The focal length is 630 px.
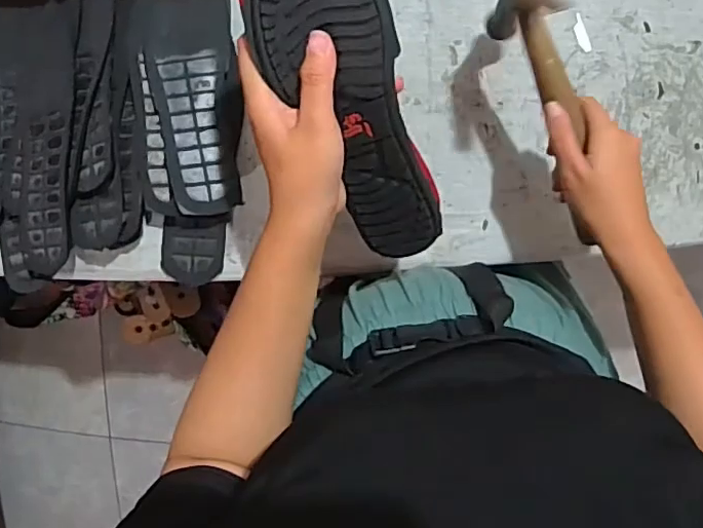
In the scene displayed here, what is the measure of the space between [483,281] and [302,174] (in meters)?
0.17

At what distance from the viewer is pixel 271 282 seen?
0.38m

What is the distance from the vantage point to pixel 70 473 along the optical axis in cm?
136.1

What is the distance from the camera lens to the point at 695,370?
37.4 cm

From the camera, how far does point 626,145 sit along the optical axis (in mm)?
417

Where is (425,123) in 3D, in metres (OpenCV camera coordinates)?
(0.066, -0.125, 0.553)

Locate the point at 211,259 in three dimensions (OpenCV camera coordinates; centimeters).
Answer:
(-12.4, -0.2, 55.7)

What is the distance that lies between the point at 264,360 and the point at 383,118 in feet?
0.54

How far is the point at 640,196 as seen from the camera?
1.371 ft

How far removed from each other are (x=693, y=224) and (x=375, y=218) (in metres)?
0.34

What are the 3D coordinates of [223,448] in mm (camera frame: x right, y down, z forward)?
(-80, 120, 385)

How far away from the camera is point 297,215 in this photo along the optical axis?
37.4 centimetres

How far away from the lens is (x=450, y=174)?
55.4cm

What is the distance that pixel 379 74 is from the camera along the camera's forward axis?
1.176ft

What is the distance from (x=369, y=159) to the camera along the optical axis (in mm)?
390
